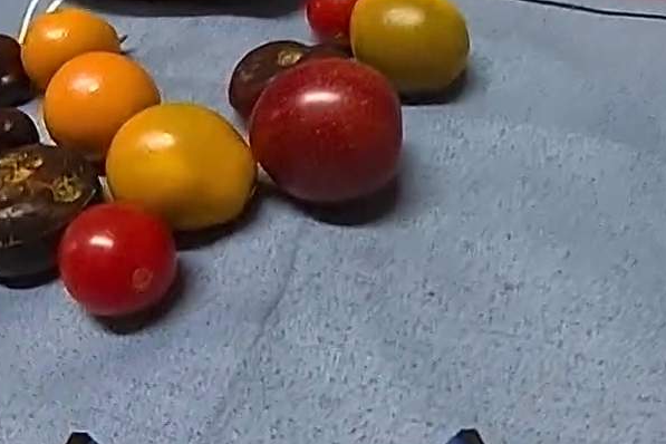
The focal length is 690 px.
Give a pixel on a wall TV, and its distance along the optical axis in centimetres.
I can't spot any wall TV.

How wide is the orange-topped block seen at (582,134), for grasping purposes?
I can't find the orange-topped block in this picture.

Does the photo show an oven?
No

